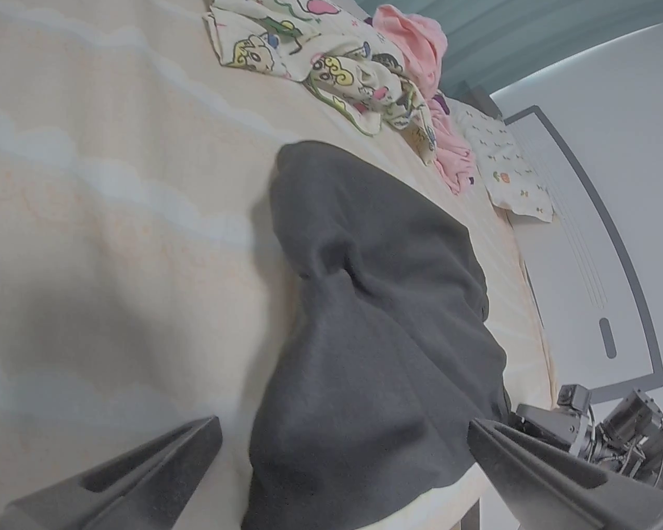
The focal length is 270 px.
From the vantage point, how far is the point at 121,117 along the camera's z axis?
0.091 metres

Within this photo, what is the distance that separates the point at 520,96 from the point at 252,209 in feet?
6.253

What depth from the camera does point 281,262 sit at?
129 millimetres

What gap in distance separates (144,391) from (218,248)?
6.1 centimetres

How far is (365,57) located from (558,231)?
119.0cm

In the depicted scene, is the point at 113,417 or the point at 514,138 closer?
the point at 113,417

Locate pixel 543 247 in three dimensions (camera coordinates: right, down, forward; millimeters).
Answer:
(913, -99, 977)

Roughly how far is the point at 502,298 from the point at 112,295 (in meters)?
0.631

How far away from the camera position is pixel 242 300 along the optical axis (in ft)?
0.349

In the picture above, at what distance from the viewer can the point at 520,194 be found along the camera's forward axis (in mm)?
916

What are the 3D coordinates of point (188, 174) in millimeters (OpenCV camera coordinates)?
(-61, -40, 108)

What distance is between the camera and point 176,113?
0.366 feet

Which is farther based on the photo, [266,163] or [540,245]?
[540,245]

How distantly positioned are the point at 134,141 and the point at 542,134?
165.5cm

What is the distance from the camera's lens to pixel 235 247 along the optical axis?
0.113 m

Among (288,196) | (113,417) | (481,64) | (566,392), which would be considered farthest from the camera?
(481,64)

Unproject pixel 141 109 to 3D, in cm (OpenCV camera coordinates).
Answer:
(-8.4, -7.1, 9.8)

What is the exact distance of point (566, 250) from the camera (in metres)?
0.903

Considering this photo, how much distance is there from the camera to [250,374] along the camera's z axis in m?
0.096

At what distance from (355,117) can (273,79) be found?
9.8 centimetres

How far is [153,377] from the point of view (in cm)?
7.2

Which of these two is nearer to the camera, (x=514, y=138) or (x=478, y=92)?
(x=514, y=138)

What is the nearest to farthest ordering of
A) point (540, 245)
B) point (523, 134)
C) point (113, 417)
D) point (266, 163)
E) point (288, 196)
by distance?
point (113, 417) → point (288, 196) → point (266, 163) → point (540, 245) → point (523, 134)
